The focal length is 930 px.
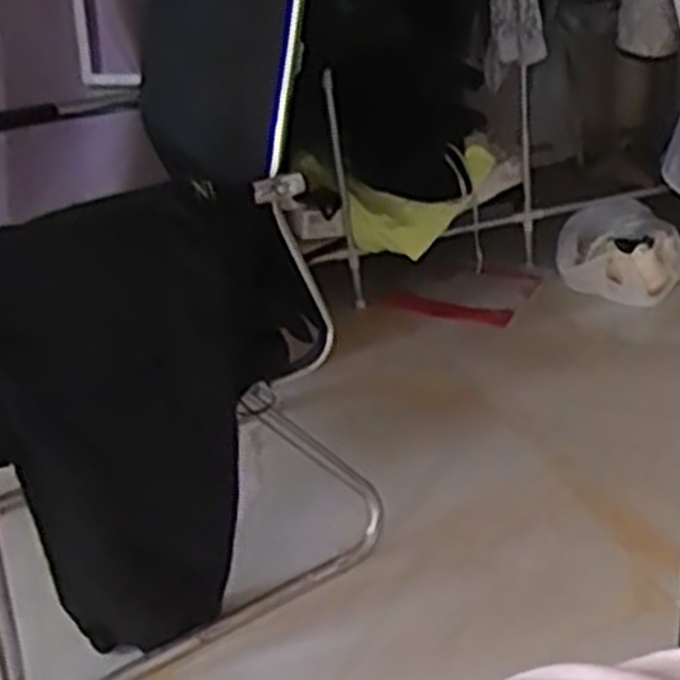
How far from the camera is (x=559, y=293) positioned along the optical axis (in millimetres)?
2004

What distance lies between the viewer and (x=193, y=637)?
1.303 m

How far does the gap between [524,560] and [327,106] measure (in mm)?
1001

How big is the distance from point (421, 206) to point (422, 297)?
7.92 inches

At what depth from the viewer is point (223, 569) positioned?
4.330 ft

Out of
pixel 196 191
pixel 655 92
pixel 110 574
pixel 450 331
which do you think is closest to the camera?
pixel 196 191

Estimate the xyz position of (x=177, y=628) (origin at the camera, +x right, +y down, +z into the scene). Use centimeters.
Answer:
(-21.6, 39.5, 131.2)

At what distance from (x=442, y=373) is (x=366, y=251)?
1.053 ft

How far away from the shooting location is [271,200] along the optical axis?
1.112m

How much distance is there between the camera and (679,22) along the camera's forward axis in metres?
1.785

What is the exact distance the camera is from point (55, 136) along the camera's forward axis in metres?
1.446

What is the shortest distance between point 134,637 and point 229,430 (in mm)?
322

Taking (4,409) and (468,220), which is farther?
(468,220)

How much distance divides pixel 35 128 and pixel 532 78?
99.9 centimetres

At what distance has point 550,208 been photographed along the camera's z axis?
214.2 centimetres

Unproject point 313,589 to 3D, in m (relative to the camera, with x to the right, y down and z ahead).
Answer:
(-0.035, 0.362, 1.356)

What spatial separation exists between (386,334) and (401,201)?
283 mm

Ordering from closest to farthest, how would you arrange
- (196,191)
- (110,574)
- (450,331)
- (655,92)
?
(196,191), (110,574), (450,331), (655,92)

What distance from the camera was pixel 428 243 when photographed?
6.471 feet

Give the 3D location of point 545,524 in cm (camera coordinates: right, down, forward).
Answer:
(32.1, 28.9, 141.7)

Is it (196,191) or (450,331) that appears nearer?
(196,191)

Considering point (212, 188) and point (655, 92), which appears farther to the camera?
point (655, 92)

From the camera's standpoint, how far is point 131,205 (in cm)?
103.4
